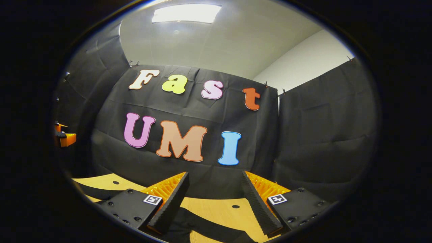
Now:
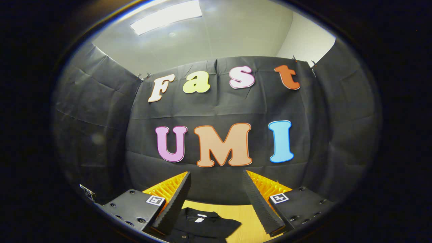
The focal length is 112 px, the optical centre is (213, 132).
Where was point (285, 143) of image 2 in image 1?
[233, 150]
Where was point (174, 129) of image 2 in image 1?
[143, 118]
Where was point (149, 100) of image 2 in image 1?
[130, 86]
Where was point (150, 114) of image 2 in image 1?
[126, 100]
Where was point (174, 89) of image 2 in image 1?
[155, 83]
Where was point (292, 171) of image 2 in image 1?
[236, 175]
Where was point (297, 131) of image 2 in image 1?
[245, 143]
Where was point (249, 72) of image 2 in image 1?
[221, 87]
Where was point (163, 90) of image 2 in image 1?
[145, 82]
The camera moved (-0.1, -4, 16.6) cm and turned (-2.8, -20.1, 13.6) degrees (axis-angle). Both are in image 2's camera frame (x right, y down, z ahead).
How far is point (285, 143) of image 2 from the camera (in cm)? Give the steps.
In image 1: (233, 150)
Lens distortion: too large to triangulate
Depth by eye ≈ 58.6 cm
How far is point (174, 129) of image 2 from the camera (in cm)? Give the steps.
In image 1: (143, 118)
Lens distortion: too large to triangulate
Depth by eye ≈ 73.7 cm
